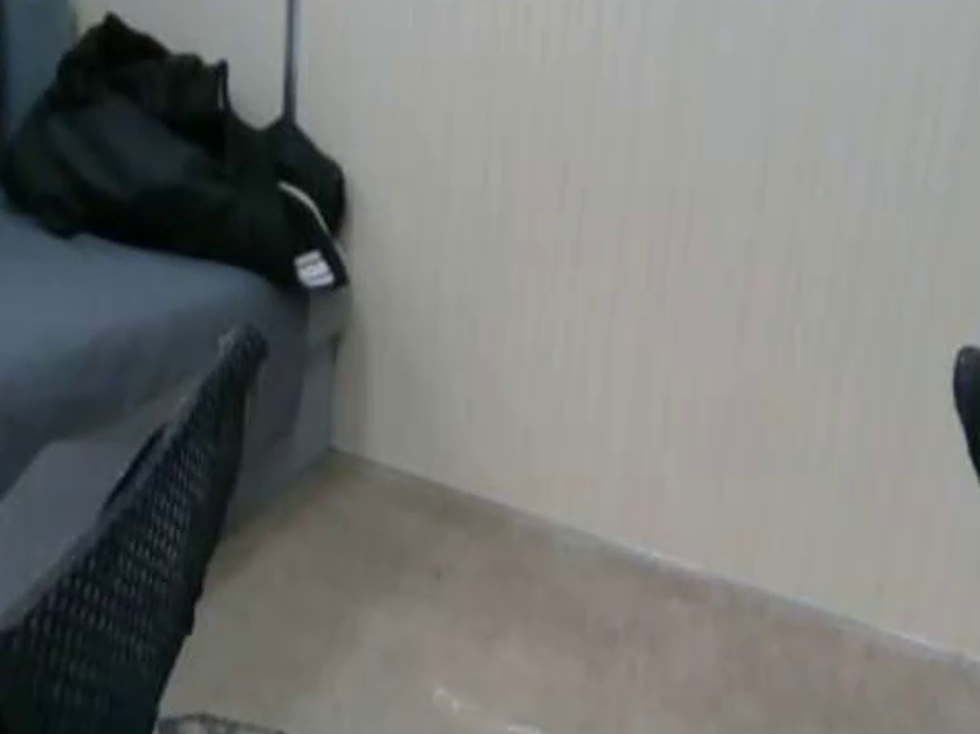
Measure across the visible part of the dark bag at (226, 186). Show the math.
Physical span ≈ 48.0 cm
Edges: (36, 102), (334, 234)
Apparent span = sqrt((334 - 36)^2 + (234 - 102)^2) = 326 px
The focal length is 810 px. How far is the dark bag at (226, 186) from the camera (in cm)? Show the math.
Depth = focal length * physical span / apparent span = 810 * 48.0 / 326 = 119.3 cm
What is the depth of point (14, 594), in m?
0.07
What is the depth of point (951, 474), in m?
1.11
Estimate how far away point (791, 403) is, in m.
1.15
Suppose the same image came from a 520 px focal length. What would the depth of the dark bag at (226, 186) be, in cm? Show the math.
Depth = focal length * physical span / apparent span = 520 * 48.0 / 326 = 76.6 cm
